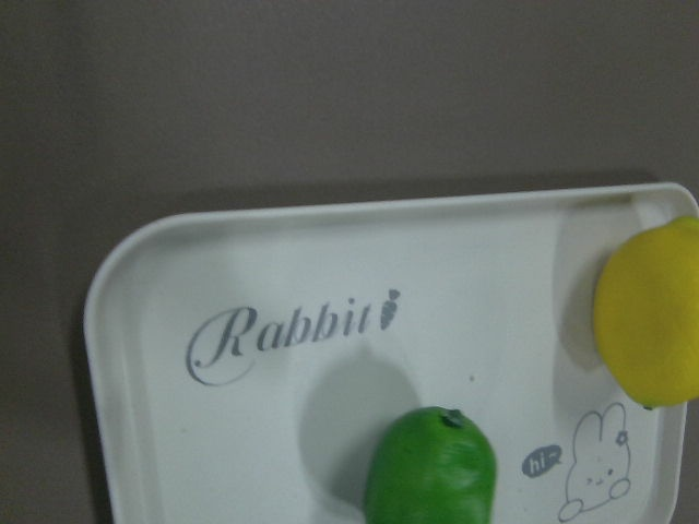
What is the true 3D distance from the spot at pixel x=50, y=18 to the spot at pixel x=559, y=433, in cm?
approx. 28.7 centimeters
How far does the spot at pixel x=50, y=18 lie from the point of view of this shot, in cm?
approx. 14.7 centimeters
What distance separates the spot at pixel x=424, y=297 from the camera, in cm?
approx. 22.0 centimeters
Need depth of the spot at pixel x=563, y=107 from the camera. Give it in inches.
approx. 9.5 inches
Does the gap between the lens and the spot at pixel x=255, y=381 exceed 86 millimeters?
yep
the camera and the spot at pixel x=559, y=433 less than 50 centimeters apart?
yep
